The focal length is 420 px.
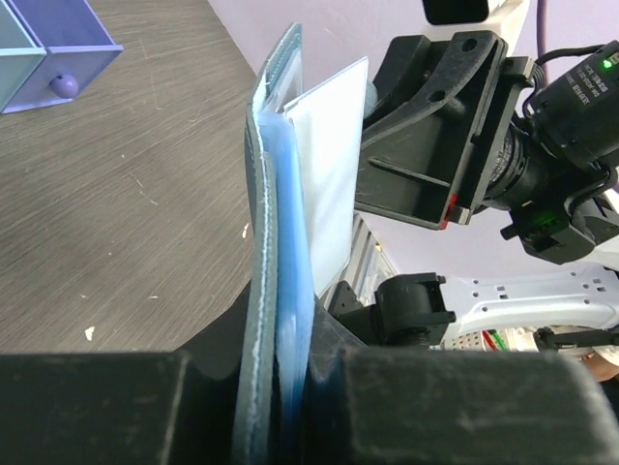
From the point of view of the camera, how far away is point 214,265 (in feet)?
1.395

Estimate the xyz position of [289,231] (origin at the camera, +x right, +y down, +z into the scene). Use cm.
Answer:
(-0.4, 0.0, 8.7)

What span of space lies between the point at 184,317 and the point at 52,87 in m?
0.212

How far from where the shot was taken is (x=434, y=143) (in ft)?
0.717

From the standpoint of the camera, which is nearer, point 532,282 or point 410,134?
point 410,134

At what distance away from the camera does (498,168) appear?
0.825 feet

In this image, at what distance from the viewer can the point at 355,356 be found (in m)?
0.036

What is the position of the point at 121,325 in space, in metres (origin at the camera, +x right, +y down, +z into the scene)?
(-0.145, 0.071, 0.312)

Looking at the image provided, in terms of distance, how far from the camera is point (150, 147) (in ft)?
1.368

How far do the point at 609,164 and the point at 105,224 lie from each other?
1.224 feet

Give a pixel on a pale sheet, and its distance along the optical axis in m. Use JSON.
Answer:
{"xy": [330, 165], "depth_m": 0.138}

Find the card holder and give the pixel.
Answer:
[267,223]

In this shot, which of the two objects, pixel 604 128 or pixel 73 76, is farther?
pixel 73 76

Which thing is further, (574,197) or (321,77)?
(321,77)

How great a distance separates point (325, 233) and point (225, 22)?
0.648 metres

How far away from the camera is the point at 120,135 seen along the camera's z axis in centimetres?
38.8

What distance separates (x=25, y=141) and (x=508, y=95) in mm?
330

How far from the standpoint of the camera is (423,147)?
0.215 metres

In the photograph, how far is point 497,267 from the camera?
31.02 inches
